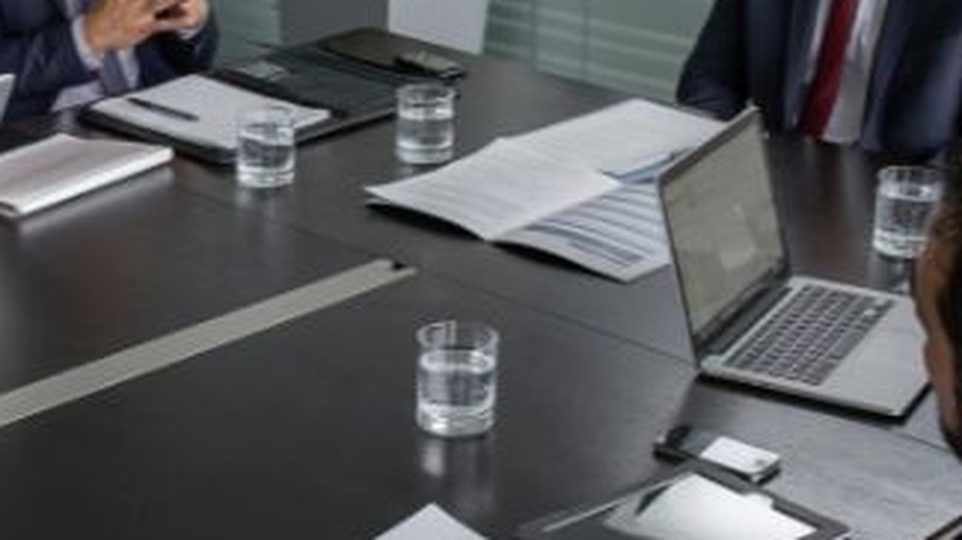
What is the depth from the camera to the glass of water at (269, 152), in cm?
325.6
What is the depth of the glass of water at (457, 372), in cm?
243.8
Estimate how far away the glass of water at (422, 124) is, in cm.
335.9
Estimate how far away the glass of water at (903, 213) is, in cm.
301.0
